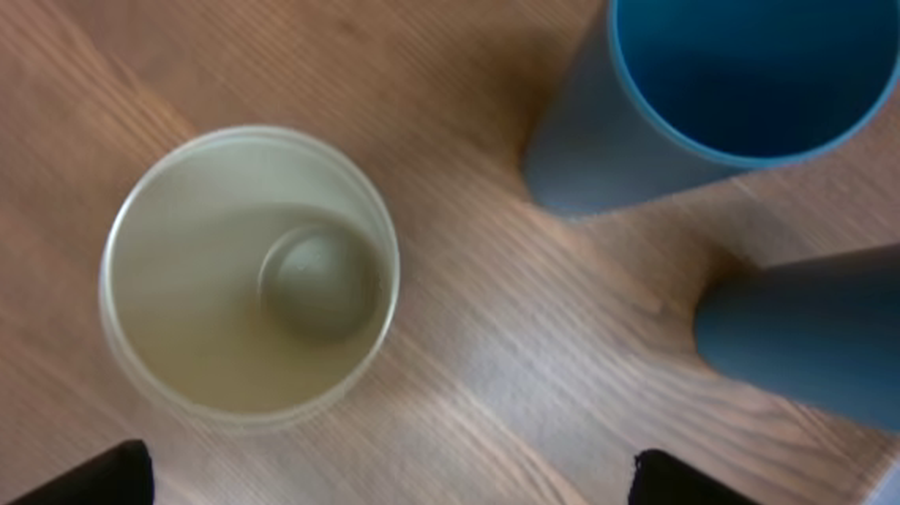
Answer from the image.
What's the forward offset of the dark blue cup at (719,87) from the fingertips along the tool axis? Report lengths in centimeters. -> 16.4
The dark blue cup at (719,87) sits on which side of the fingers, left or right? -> right
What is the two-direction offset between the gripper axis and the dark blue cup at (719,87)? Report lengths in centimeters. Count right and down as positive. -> [13.9, -5.3]
